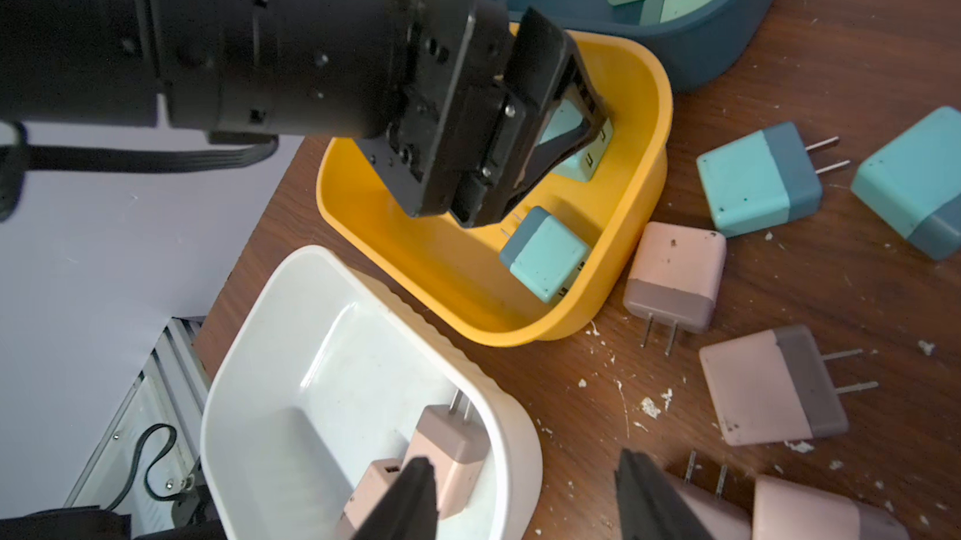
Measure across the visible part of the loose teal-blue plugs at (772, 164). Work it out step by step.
True span ≈ 4.5 cm
Endpoints: (761, 130), (790, 220)
Apparent span = √((790 - 761)² + (220 - 130)²) = 95 px
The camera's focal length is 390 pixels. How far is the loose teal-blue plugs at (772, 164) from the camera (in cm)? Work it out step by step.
Depth = focal length · true span / apparent span = 390 · 4.5 / 95 = 18.5 cm
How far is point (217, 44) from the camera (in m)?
0.092
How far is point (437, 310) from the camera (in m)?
0.202
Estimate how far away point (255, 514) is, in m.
0.250
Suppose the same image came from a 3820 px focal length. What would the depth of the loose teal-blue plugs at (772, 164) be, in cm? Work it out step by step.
Depth = focal length · true span / apparent span = 3820 · 4.5 / 95 = 180.9 cm
